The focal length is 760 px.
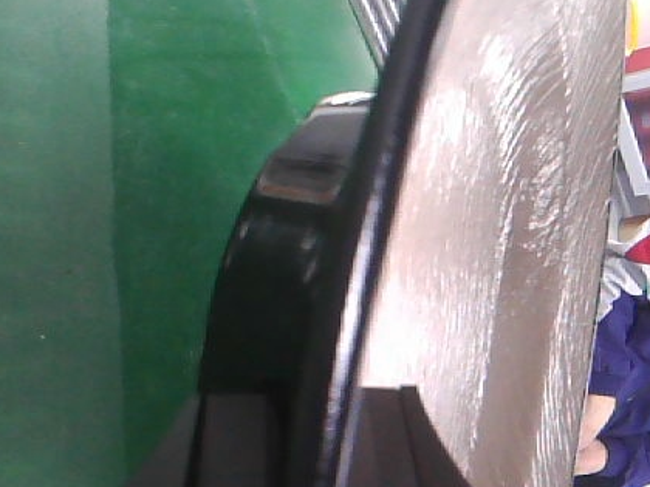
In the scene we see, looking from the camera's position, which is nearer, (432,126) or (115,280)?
(432,126)

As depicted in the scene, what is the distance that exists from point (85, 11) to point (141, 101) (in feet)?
0.15

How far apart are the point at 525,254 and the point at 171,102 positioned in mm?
207

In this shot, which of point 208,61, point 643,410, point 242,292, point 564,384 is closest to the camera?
point 242,292

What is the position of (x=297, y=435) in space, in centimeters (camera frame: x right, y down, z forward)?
(-0.3, 2.2, 8.5)

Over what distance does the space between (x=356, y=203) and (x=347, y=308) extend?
13 mm

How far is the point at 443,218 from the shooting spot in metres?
0.20

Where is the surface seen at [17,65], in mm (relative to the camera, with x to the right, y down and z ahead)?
(-124, -71, 305)

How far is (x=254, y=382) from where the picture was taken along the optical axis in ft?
0.35

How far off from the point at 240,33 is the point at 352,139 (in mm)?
329

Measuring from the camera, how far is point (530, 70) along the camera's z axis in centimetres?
19.8

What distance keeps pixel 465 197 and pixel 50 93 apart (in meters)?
0.19

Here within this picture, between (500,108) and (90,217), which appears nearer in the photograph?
(500,108)

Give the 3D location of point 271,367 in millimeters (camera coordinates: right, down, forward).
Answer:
(-8, 17, 106)

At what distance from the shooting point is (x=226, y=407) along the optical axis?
10.1 centimetres

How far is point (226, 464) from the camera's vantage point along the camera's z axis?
0.09 meters

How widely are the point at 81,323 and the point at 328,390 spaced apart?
0.792 feet

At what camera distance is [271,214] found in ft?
0.40

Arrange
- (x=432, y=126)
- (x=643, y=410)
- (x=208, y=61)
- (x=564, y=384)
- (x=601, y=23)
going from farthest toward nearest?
(x=643, y=410) → (x=208, y=61) → (x=564, y=384) → (x=601, y=23) → (x=432, y=126)

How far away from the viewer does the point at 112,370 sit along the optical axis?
1.035 feet

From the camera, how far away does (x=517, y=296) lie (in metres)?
0.24

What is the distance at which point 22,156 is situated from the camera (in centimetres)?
30.0

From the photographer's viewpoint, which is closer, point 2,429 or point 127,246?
point 2,429
